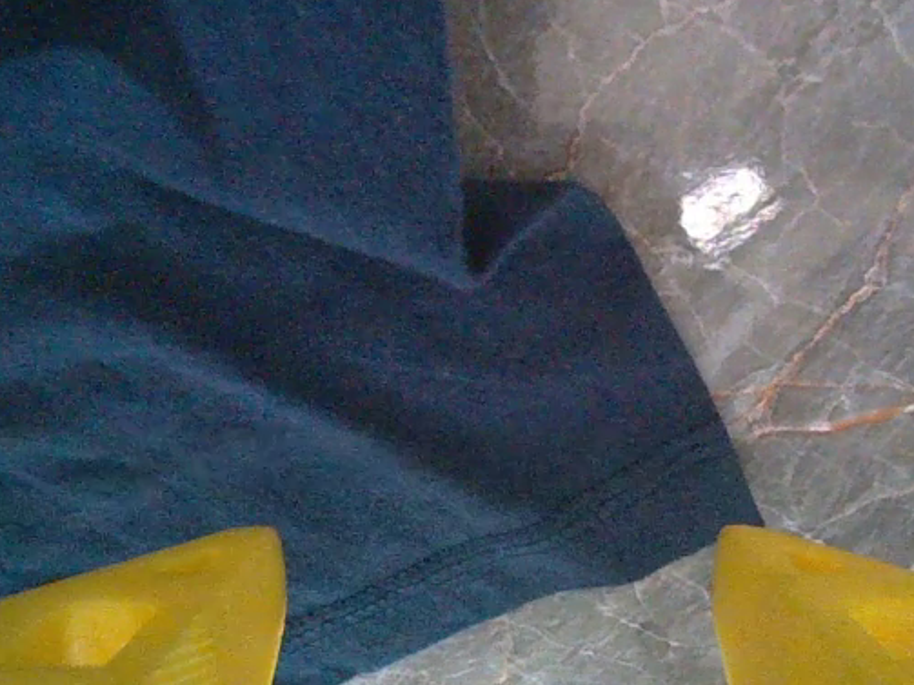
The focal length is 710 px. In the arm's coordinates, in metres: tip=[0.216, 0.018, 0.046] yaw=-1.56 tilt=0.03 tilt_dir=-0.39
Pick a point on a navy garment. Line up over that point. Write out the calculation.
Navy garment: pixel (217, 295)
Spot straight below the gripper: (496, 413)
Error right in the image: about -0.045 m
Error up in the image: about 0.023 m
Image right, in the arm's axes = (cos(yaw), sin(yaw)) = (cos(-1.56), sin(-1.56)) = (0.011, -1.000)
Image up, in the arm's axes = (-sin(yaw), cos(yaw)) = (1.000, 0.011)
Move = error right * image right + error up * image up = -0.045 * (0.011, -1.000) + 0.023 * (1.000, 0.011) = (0.023, 0.045) m
Target = tip + move = (0.216, 0.018) + (0.023, 0.045) = (0.239, 0.063) m
Length of the move = sqrt(0.023^2 + 0.045^2) = 0.051 m
Lined up before moving (within 0.02 m)? 0.051 >= 0.02, so no
